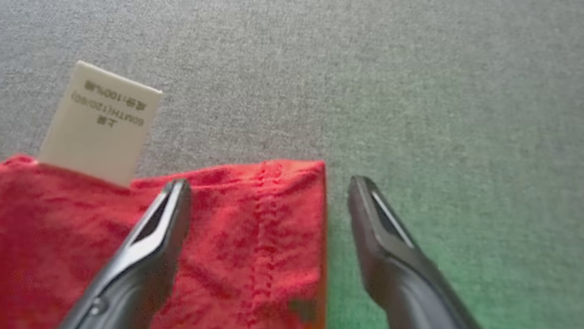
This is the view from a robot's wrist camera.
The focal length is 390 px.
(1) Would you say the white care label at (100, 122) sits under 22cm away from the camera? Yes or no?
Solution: yes
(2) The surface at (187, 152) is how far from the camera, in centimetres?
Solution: 12.8
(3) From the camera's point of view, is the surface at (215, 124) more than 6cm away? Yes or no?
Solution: yes
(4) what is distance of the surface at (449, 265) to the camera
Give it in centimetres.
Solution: 11.4
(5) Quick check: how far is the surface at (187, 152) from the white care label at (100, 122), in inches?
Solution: 1.1
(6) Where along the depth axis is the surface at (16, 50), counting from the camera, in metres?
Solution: 0.150
